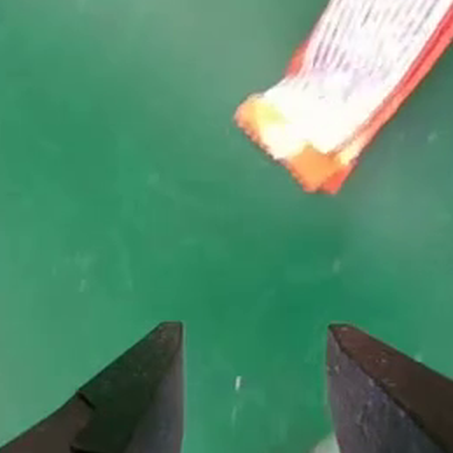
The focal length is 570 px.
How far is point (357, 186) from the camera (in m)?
0.181
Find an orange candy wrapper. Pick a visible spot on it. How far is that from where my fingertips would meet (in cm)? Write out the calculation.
Where the fingertips would meet: pixel (258, 347), depth ≈ 11.0 cm
Orange candy wrapper: pixel (404, 0), depth ≈ 15.6 cm
Ahead = object depth - fingertip depth = 15.6 - 11.0 = 4.6 cm
Right of the fingertips ≈ 4.5 cm
Down from the fingertips ≈ -8.8 cm
Straight-line distance = √(ahead² + right² + down²) = √(4.6² + 4.5² + (-8.8)²) = 10.9 cm
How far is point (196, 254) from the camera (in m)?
0.191
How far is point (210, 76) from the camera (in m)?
0.187
